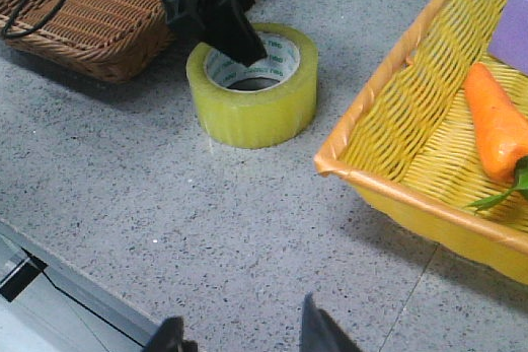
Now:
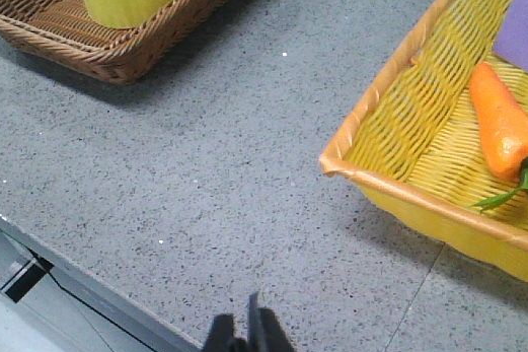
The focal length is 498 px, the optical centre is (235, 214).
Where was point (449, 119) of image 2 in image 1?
[444, 119]
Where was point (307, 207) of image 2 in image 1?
[302, 207]
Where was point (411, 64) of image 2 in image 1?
[407, 64]
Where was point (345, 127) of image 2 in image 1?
[339, 127]
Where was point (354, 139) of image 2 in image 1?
[348, 139]
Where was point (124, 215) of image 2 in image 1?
[118, 214]
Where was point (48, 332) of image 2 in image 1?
[43, 331]
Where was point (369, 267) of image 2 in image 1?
[363, 267]
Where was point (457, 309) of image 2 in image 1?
[451, 310]
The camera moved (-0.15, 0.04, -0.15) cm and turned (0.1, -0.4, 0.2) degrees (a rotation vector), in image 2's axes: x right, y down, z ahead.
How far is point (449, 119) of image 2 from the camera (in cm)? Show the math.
In image 1: (444, 119)
Lens distortion: small
Corrected for the turn = (444, 119) rotated by (-0.1, 0.4, -0.2) degrees = (448, 119)
Disparity in x = 448 − 449 = -1 px, too small to triangulate
Estimated depth ≈ 40.1 cm
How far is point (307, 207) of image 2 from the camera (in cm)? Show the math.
In image 1: (302, 207)
Lens distortion: small
Corrected for the turn = (302, 207) rotated by (-0.1, 0.4, -0.2) degrees = (306, 208)
Disparity in x = 306 − 307 = -1 px, too small to triangulate
Estimated depth ≈ 38.4 cm
